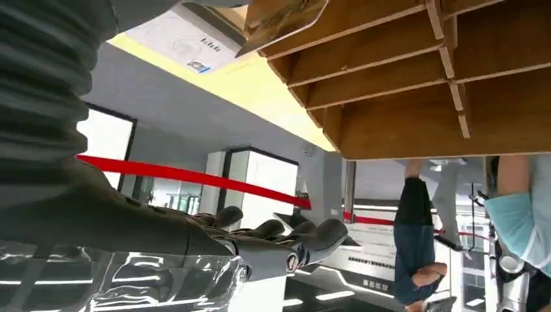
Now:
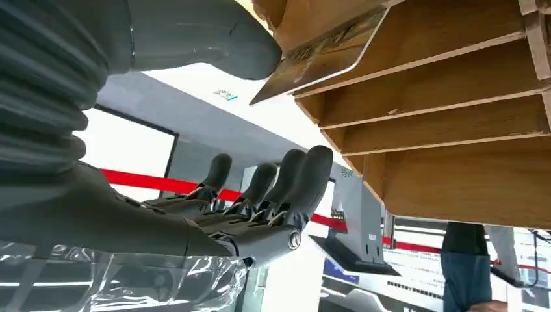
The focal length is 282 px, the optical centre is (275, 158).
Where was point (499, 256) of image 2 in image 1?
[443, 226]
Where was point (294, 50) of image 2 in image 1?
[266, 18]
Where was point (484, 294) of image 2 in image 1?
[428, 258]
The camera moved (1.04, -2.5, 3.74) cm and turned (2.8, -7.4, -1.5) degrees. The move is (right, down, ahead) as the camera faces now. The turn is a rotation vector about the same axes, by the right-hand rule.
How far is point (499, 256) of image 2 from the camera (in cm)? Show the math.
Match in image 1: (443, 226)
Lens distortion: small
Corrected for the turn = (443, 226) rotated by (-2.8, 7.4, 1.5) degrees = (497, 253)
Disparity in y = 253 − 256 = -3 px, too small to triangulate
Depth by eye ≈ 258.2 cm
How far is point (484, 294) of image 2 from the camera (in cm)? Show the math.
Match in image 1: (428, 258)
Lens distortion: small
Corrected for the turn = (428, 258) rotated by (-2.8, 7.4, 1.5) degrees = (480, 288)
Disparity in y = 288 − 294 = -6 px, too small to triangulate
Depth by eye ≈ 192.5 cm
